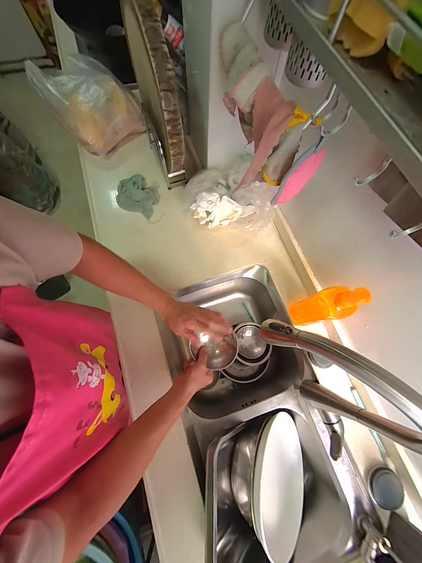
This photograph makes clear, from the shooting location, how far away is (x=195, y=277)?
644mm

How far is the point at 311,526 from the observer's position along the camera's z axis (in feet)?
1.756

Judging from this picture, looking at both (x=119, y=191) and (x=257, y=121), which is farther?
(x=119, y=191)

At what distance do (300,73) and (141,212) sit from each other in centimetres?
56.3

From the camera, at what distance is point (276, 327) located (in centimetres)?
34.7

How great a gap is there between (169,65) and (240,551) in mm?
1083

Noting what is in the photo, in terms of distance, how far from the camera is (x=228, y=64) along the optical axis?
0.398 meters

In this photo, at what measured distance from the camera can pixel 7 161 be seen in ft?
4.653

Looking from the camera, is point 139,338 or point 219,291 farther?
point 219,291

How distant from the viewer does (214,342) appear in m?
0.541

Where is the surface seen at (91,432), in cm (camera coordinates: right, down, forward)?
(-18.6, 23.5, 31.1)

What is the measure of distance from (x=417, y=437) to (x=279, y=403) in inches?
13.59

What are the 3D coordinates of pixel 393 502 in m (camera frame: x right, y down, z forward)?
(0.435, 0.526, 0.474)

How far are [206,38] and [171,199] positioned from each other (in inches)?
18.28

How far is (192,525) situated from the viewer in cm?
45.0

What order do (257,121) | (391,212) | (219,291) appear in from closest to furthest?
(391,212) → (257,121) → (219,291)

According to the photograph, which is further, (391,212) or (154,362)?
(154,362)

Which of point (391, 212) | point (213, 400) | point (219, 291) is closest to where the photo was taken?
point (391, 212)

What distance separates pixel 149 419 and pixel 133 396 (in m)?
0.149

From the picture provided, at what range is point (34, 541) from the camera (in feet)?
0.696

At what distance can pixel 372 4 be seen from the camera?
0.191 metres

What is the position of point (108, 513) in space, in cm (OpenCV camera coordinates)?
(-15.2, 34.3, 29.5)

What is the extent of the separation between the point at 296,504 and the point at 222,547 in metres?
0.254
